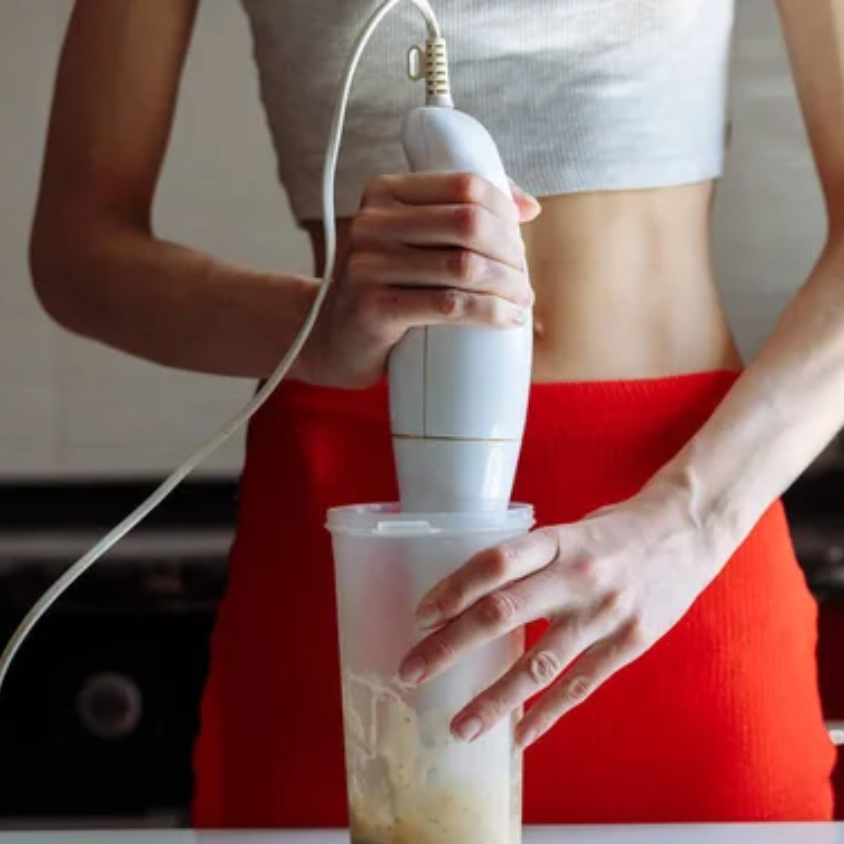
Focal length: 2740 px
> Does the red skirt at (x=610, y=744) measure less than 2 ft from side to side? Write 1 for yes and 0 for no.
1
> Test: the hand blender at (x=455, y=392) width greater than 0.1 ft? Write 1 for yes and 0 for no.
1
